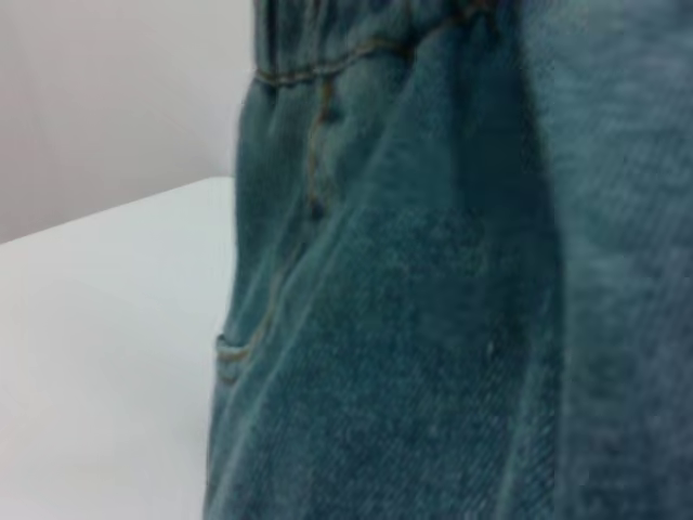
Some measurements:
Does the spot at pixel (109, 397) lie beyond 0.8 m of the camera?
no

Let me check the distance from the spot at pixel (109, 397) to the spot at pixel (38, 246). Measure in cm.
~25.7 cm

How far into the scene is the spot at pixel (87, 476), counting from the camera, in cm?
~31.5 cm

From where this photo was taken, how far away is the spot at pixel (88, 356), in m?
~0.411 m

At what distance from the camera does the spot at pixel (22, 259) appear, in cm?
~54.8 cm

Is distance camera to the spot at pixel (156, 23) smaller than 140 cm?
yes

